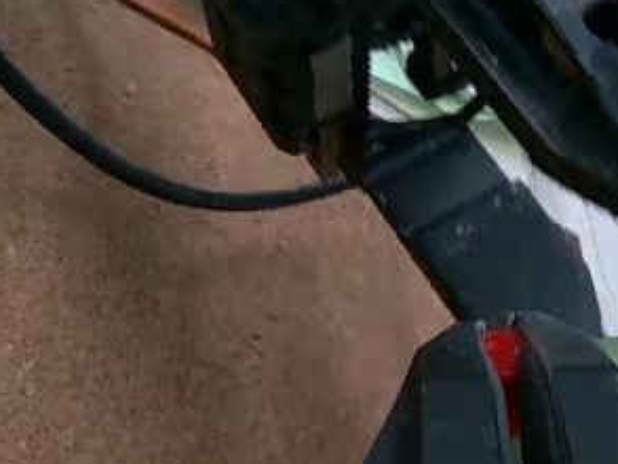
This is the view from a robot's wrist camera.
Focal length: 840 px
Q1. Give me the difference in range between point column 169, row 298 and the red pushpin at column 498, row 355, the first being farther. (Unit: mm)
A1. 134 millimetres

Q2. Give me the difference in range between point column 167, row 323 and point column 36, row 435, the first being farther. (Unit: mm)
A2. 36 millimetres

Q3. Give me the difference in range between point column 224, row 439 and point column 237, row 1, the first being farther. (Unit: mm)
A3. 81 millimetres

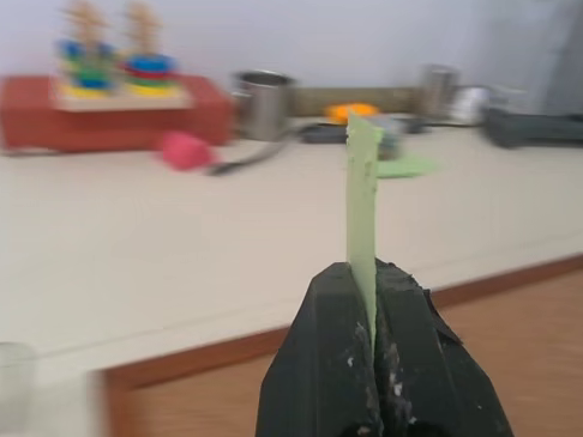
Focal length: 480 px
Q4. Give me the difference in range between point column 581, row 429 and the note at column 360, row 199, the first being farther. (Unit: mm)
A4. 154 millimetres

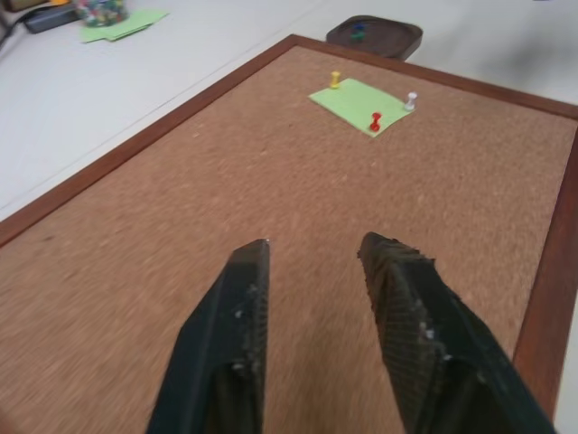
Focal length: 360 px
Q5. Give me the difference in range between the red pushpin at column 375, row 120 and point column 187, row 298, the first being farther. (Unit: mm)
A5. 78 millimetres

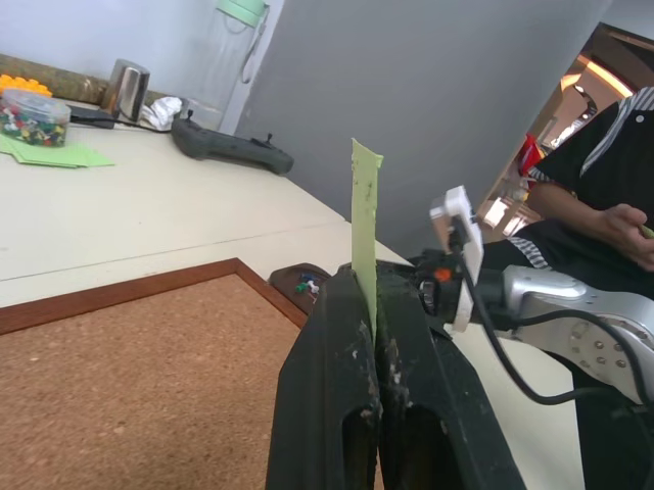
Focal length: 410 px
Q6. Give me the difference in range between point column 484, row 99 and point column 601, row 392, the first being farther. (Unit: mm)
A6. 605 millimetres

